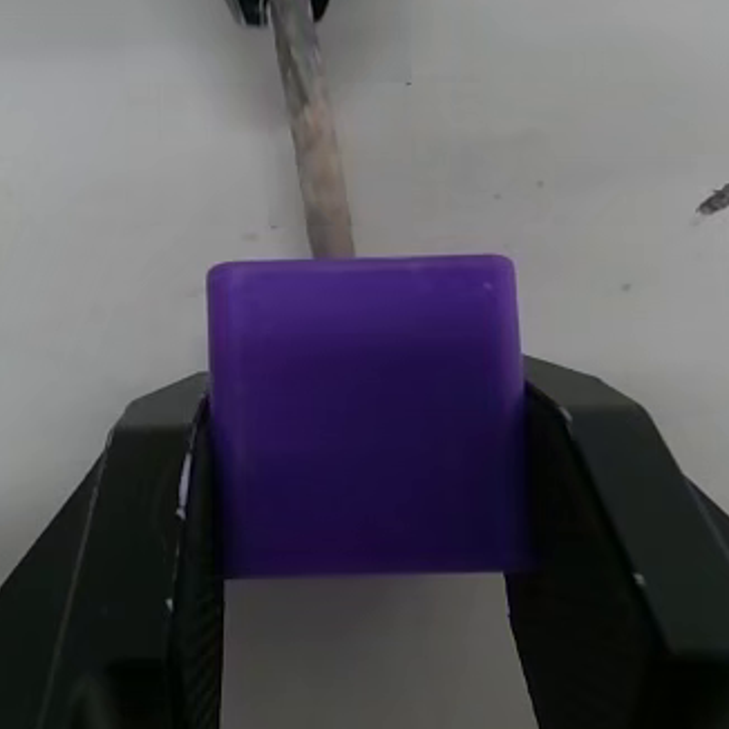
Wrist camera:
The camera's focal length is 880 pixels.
<question>how wide would u say the purple block is
Round it.</question>
<answer>3 cm</answer>
<question>Can you tell how far the purple block is from the camera? Round it.</question>
<answer>8 cm</answer>
